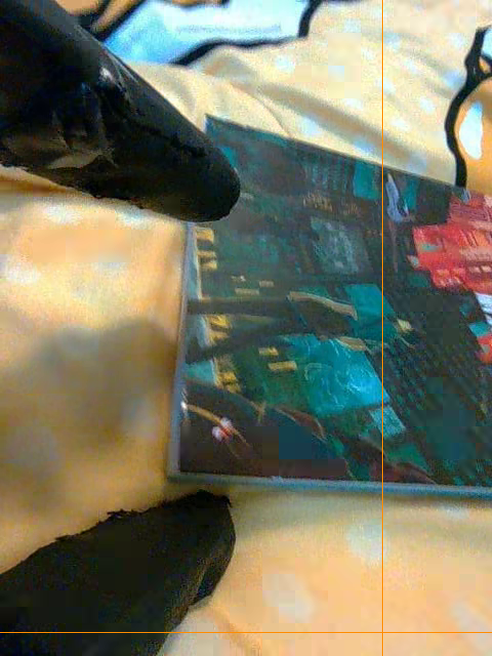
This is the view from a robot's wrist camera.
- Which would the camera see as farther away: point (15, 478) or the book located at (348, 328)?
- the book located at (348, 328)
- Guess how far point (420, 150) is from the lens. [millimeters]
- about 200 mm
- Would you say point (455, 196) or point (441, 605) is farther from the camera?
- point (455, 196)
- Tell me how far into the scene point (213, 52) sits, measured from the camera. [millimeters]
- about 199 mm
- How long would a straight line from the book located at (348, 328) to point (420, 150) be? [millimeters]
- about 122 mm
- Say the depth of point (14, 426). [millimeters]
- about 95 mm
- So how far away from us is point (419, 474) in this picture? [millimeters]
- about 106 mm
